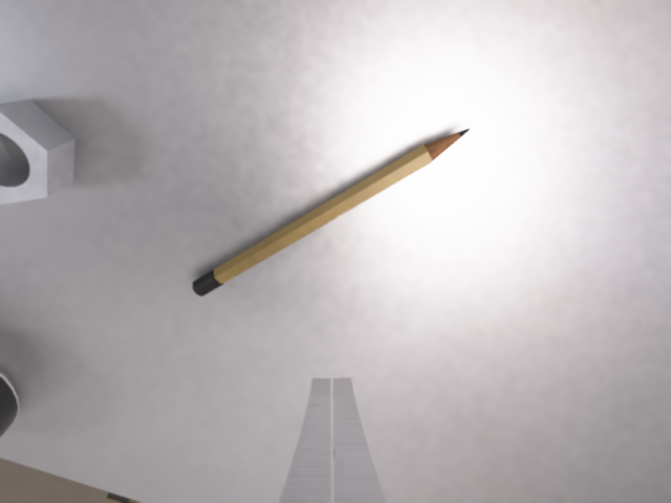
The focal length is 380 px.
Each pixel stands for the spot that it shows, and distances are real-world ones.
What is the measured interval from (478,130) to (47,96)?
0.161 m

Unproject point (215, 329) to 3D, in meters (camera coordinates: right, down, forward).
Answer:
(-0.062, 0.041, 0.198)

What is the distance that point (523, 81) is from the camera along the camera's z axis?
138 mm

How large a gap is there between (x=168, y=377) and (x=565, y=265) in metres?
0.217

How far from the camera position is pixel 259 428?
240mm

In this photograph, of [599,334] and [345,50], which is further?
[599,334]

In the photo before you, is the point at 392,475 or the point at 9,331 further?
the point at 392,475

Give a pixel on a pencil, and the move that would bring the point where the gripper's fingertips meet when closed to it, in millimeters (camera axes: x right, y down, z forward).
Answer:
(326,213), offset (-2, -63, 23)

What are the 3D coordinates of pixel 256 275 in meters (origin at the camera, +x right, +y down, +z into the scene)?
(-0.038, 0.011, 0.180)

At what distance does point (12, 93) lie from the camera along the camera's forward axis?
13.8cm

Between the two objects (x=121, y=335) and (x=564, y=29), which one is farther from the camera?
(x=121, y=335)

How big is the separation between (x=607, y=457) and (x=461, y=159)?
24.9 cm

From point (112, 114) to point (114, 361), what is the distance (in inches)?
5.30

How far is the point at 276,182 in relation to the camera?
0.515 feet

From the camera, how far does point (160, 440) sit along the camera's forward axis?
0.246 meters

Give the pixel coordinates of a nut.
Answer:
[40, 150]

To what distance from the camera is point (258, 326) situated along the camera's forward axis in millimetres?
197

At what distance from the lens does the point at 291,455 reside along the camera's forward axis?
25.6 centimetres

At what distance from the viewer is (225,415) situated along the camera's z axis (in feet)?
0.766
